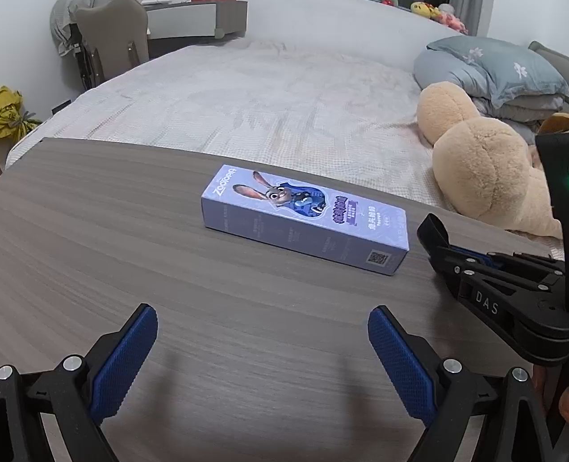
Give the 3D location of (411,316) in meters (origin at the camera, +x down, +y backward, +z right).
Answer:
(0.060, -0.173, 0.091)

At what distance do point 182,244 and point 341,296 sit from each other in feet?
0.394

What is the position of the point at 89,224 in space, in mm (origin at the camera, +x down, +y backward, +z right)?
(-6, -194, -169)

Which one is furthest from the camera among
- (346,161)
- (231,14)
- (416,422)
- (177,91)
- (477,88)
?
(231,14)

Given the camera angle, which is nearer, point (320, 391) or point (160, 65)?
point (320, 391)

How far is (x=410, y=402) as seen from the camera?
0.070m

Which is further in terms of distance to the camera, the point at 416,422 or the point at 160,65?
the point at 160,65

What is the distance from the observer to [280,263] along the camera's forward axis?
0.193 m

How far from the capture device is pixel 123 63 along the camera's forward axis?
100.0 cm

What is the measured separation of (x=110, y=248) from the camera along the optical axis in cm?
18.1

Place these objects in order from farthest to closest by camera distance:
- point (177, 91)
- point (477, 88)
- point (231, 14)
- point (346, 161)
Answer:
1. point (231, 14)
2. point (477, 88)
3. point (177, 91)
4. point (346, 161)

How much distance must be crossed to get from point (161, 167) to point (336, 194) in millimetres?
178

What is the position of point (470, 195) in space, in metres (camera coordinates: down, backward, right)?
(-0.054, -0.352, 0.289)

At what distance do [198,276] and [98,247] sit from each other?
0.089m

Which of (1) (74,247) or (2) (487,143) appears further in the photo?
(2) (487,143)

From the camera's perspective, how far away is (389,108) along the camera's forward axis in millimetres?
752

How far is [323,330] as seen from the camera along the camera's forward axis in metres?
0.162

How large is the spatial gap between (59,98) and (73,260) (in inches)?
68.69

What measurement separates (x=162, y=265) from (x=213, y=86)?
683 mm

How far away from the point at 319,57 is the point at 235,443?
1451mm

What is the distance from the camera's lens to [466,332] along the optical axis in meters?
0.166

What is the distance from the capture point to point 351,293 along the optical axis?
0.182 metres

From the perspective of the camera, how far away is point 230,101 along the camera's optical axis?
2.025 feet
